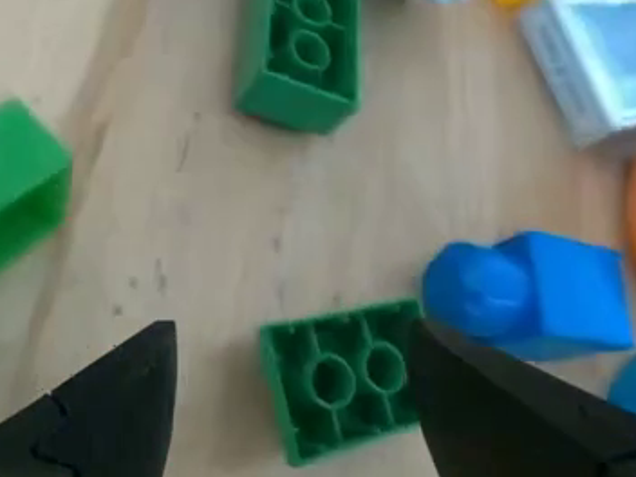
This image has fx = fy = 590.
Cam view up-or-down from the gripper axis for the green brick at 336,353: Down
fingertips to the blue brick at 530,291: 0.09 m
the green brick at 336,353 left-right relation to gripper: Right
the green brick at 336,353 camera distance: 0.15 m
